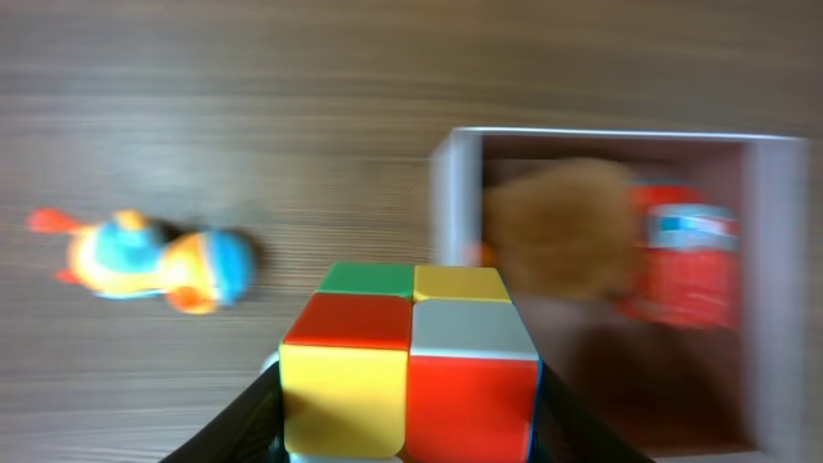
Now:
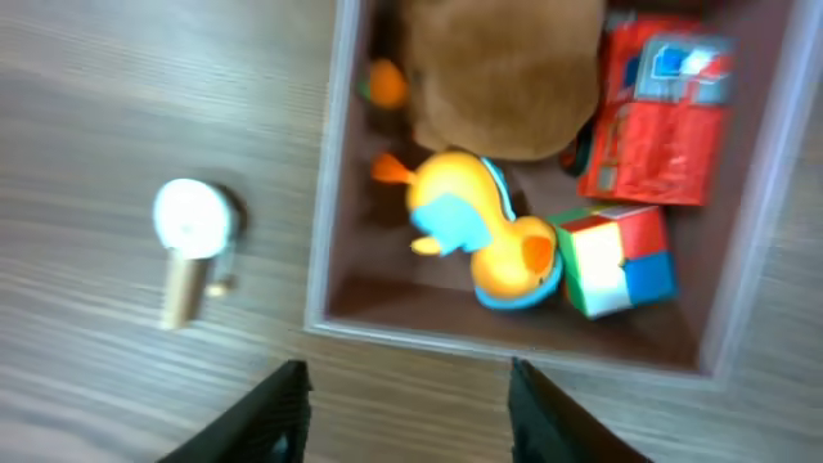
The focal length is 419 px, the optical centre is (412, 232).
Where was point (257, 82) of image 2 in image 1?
[343, 253]
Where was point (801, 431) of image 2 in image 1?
out of view
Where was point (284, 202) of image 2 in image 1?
hidden
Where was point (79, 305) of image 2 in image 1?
out of view
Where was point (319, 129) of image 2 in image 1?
hidden
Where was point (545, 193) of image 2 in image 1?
[592, 308]
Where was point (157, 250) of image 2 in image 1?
hidden
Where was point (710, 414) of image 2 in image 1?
out of view
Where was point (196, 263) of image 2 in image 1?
hidden
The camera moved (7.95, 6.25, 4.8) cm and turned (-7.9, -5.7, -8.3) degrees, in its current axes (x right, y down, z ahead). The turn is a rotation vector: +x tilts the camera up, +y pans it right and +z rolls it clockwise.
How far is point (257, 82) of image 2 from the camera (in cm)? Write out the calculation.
Match in image 1: (343, 253)
Lens distortion: small
Without the rotation = (343, 253) rotated by (7.9, 5.7, 8.3) degrees = (387, 188)
Parallax in x = 387 - 257 = 130 px
Pixels from centre = 387 - 412 = -25 px
Depth = (focal length · move right - pixels from centre · move ahead) / parallax = (419 · 7.95 - (-25) · 4.8) / 130 = (3331.05 - (-120)) / 130 = 3451.05 / 130 = 26.5 cm
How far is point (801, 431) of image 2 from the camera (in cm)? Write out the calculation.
Match in image 1: out of view, so can't triangulate
Estimated depth ≈ 28.9 cm
